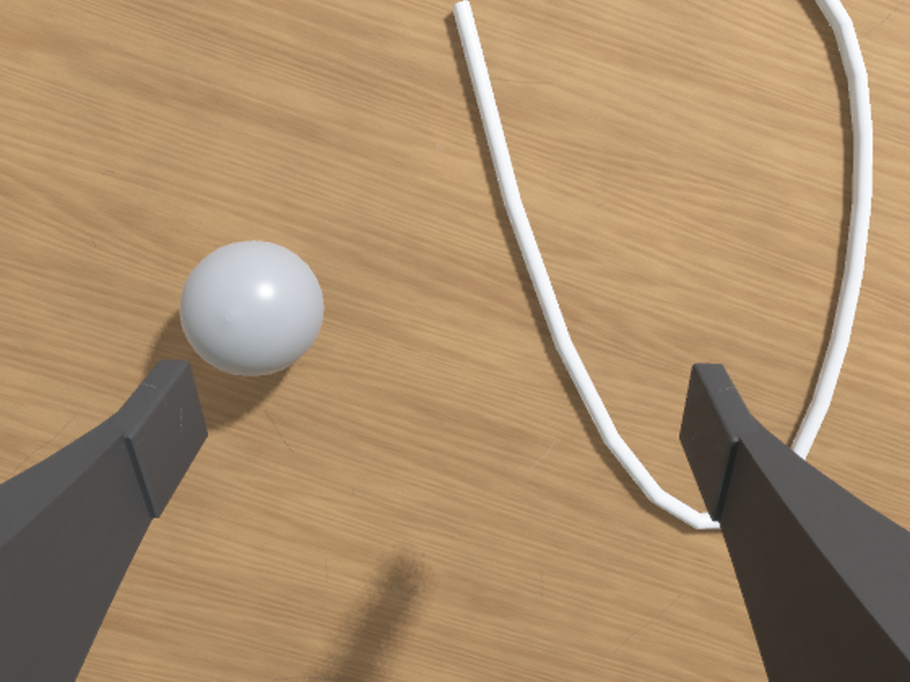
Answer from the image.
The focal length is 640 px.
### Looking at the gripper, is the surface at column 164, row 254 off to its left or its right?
Left.

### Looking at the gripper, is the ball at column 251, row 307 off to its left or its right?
Left.

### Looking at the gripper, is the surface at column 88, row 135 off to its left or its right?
Left.

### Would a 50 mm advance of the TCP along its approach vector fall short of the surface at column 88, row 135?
Yes.

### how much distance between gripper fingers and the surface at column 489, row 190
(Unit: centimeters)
Approximately 10.5 cm.

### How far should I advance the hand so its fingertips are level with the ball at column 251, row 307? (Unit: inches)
Approximately 1.9 in.

